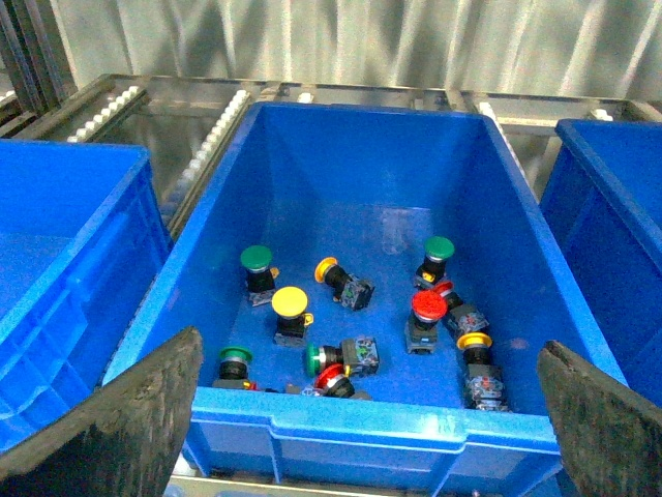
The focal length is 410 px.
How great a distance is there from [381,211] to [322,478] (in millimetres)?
453

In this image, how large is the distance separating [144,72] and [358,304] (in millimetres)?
867

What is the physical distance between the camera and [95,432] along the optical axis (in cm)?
6.7

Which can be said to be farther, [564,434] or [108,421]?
[564,434]

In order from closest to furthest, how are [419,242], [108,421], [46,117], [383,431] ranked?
[108,421]
[383,431]
[419,242]
[46,117]

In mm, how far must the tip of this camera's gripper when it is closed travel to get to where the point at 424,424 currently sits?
187

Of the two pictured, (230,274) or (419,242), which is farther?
(419,242)

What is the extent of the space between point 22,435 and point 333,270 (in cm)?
35.8

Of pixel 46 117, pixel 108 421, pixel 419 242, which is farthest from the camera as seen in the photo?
pixel 46 117

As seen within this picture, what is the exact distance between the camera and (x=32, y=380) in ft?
1.10

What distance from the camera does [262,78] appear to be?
101.3cm

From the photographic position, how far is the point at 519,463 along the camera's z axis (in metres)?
0.30

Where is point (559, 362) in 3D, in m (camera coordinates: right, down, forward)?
(0.051, 0.024, 0.091)

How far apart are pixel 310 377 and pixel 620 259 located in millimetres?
363

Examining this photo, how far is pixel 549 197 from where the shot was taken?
23.84 inches

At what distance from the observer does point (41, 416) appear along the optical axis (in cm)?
35.4

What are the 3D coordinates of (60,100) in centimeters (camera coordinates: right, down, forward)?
(-61.5, -34.9, 93.2)

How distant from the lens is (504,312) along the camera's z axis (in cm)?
45.0

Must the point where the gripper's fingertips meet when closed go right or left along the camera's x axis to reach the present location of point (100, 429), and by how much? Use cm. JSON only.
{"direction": "left", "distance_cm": 4.6}

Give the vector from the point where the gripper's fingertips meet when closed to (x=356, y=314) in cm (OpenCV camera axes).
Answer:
(2.5, 5.6, 43.1)

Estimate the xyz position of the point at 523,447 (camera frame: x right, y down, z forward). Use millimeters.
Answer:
(123, 123, 261)

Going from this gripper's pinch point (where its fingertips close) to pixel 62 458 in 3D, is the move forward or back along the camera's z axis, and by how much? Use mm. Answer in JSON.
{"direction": "back", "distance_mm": 40}

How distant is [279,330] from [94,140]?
2.214 ft

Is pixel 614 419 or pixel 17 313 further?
pixel 17 313

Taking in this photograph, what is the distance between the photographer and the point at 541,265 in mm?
379

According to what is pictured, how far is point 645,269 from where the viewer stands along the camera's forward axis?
1.340 ft

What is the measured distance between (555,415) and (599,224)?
0.48 meters
